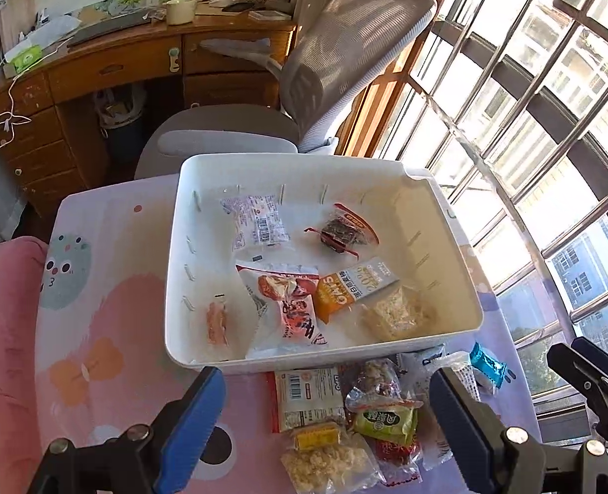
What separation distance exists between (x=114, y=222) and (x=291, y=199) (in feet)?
0.857

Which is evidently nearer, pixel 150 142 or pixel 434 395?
pixel 434 395

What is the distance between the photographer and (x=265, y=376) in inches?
11.90

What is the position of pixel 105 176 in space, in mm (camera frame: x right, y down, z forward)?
(-999, -391, 1280)

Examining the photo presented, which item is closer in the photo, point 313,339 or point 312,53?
point 313,339

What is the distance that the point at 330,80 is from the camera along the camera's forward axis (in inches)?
23.49

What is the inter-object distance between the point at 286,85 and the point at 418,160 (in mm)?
430

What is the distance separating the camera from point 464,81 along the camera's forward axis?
0.546m

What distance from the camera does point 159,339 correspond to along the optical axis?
1.003 feet

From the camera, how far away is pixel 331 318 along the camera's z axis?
0.339 m

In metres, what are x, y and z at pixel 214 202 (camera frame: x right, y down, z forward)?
(-0.121, -0.063, 0.403)

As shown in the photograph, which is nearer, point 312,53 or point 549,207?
point 549,207

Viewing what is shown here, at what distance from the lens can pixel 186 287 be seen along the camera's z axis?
1.035 feet

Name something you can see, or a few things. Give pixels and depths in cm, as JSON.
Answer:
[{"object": "green packet", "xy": [385, 419], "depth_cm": 26.3}, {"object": "white bin", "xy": [177, 272], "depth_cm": 28.5}, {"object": "wooden desk", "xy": [127, 68], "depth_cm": 75.2}, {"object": "grey office chair", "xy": [326, 68], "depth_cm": 63.4}, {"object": "small blue packet", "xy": [487, 364], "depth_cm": 32.3}]

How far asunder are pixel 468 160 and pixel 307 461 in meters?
0.627

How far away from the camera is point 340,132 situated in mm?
961

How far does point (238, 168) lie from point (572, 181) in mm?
511

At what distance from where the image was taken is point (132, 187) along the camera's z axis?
41.9cm
